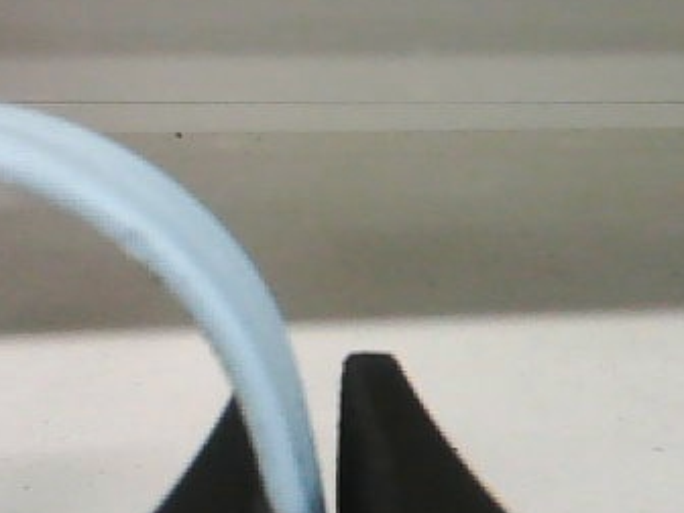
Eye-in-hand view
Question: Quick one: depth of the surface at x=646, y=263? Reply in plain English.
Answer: The depth is 513 millimetres.

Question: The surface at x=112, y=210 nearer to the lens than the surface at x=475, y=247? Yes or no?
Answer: yes

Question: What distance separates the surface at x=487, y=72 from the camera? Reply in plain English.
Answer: The camera is 624 millimetres from the surface at x=487, y=72.

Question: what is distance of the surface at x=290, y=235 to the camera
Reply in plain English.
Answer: It's roughly 500 millimetres from the lens.

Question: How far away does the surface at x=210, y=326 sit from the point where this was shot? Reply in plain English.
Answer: It's about 103 millimetres away.

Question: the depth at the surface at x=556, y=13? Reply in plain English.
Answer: That's 609 millimetres.

